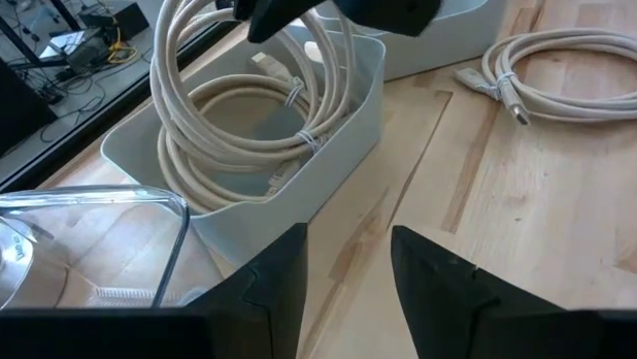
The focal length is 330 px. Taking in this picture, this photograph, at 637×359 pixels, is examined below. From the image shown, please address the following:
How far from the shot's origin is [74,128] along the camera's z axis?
0.387 metres

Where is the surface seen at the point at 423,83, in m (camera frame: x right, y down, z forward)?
(0.109, -0.100, 0.346)

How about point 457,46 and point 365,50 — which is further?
point 457,46

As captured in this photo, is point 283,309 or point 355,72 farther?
point 355,72

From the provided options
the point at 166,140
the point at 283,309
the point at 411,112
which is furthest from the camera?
the point at 411,112

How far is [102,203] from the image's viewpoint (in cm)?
17.2

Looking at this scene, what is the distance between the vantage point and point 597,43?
320 millimetres

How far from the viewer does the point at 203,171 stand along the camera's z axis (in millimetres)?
252

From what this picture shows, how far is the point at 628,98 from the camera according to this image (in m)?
0.256

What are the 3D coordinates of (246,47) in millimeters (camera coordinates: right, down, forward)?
(-67, -122, 310)

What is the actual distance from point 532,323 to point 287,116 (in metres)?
0.302

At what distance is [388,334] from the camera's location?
196mm

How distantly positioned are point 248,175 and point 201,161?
51 mm

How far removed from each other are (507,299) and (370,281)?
0.540ft

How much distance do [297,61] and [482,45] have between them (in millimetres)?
200

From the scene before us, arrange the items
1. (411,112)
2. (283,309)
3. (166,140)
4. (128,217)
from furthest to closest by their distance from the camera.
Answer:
1. (411,112)
2. (166,140)
3. (128,217)
4. (283,309)

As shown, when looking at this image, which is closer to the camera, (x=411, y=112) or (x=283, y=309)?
(x=283, y=309)

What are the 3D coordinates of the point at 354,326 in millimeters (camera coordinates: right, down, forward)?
(22, 90, 203)

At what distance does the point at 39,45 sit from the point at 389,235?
15.172 feet

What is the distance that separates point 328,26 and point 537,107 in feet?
0.636

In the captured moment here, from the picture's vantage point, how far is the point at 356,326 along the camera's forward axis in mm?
202

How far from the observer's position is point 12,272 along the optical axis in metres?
0.242

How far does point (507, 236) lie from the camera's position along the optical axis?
21.9 centimetres
